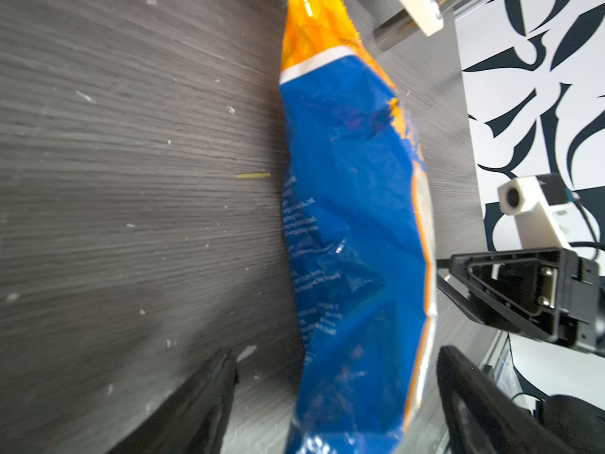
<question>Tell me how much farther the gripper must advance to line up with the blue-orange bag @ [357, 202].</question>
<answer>That'd be 4.6 cm.</answer>
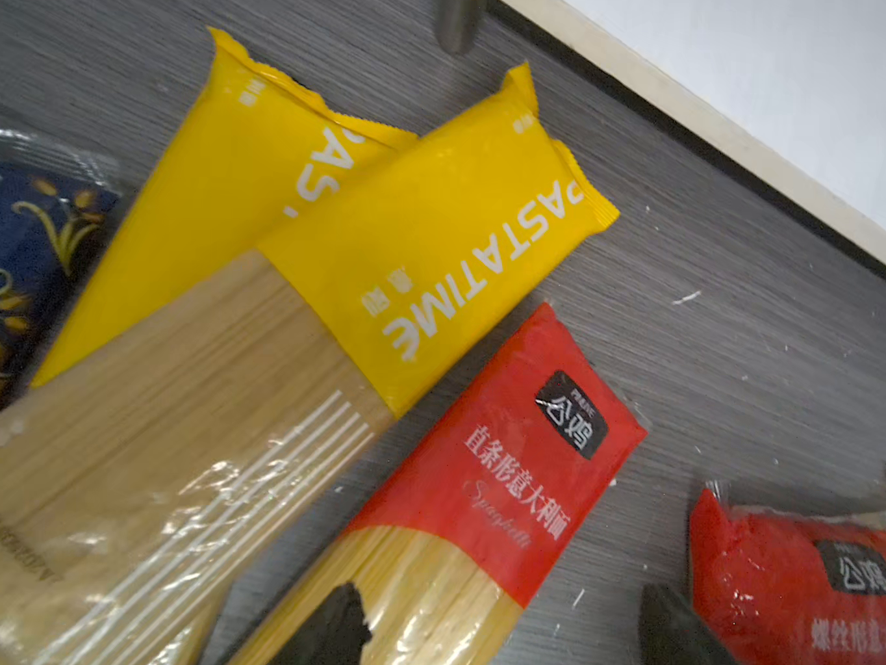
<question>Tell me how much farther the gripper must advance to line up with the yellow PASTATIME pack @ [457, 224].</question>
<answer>That'd be 13.2 cm.</answer>
